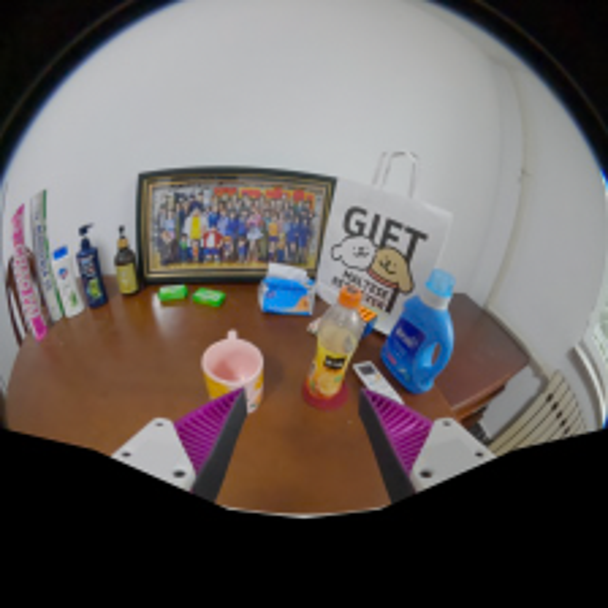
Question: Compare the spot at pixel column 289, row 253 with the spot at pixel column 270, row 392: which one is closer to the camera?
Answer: spot at pixel column 270, row 392

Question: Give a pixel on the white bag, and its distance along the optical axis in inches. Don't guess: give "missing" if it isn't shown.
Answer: column 384, row 251, 21 inches

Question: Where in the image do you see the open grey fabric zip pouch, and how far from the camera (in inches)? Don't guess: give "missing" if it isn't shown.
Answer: missing

